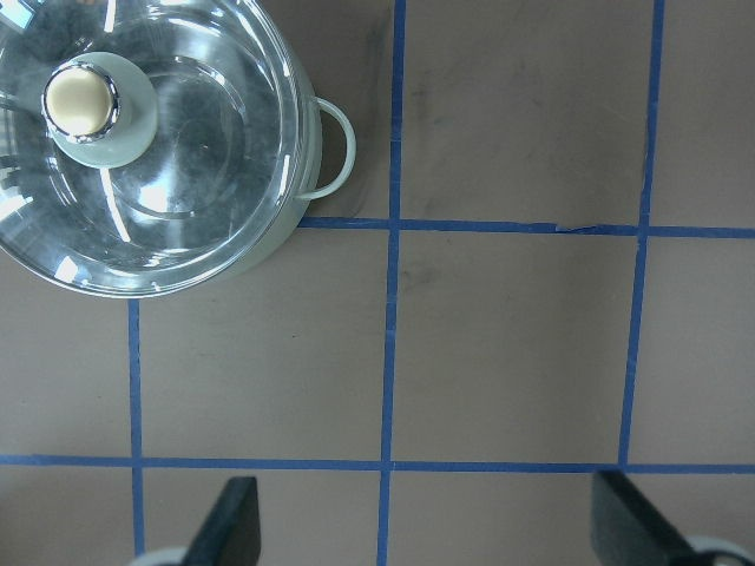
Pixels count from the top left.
How far forward until the jaws are level with the lid at pixel (x=150, y=114)? No need to be exact. Spell it out.
nineteen centimetres
Is the lid at pixel (x=150, y=114) left or right of the robot hand?
left
